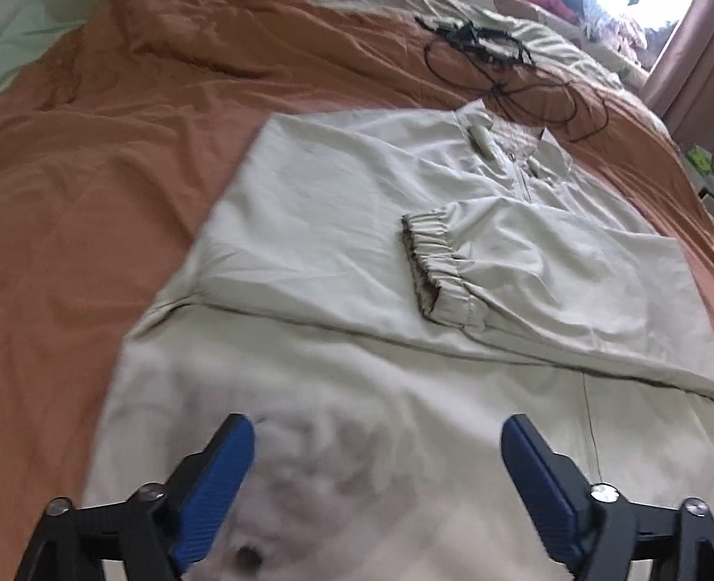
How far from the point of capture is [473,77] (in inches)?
21.91

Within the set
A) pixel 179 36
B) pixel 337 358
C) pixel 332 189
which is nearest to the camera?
pixel 337 358

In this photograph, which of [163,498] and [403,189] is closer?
[163,498]

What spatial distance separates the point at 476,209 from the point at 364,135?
165 mm

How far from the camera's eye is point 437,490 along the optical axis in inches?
7.29

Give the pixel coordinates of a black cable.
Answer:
(495,63)

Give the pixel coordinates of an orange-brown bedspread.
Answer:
[60, 216]

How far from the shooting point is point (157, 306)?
0.730 feet

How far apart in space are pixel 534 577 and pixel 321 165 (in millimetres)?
403

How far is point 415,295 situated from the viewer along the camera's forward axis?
0.913ft

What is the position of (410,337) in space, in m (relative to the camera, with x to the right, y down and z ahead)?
(0.038, 0.033, 0.251)

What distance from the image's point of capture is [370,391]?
0.720 feet

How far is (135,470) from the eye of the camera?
157 millimetres

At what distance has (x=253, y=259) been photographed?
0.857 ft

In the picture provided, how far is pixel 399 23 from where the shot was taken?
1.911 ft

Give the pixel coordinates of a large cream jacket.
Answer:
(348, 239)

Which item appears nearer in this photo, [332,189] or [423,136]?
[332,189]

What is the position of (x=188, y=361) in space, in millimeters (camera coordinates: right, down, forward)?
(-109, 44, 212)

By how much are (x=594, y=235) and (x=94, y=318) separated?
520mm

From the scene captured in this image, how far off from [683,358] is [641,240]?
20.8 cm
